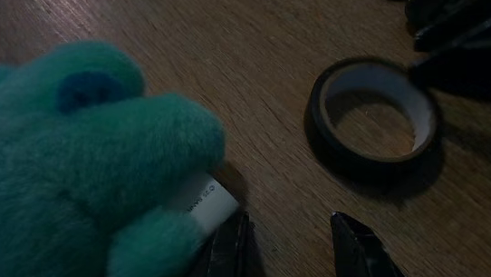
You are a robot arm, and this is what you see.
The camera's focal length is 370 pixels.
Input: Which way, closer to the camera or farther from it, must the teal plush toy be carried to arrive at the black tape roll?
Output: farther
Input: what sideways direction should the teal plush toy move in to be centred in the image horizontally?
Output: right
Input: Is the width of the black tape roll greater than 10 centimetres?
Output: no
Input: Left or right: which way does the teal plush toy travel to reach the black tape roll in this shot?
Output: right
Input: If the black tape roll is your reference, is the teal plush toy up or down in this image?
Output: down
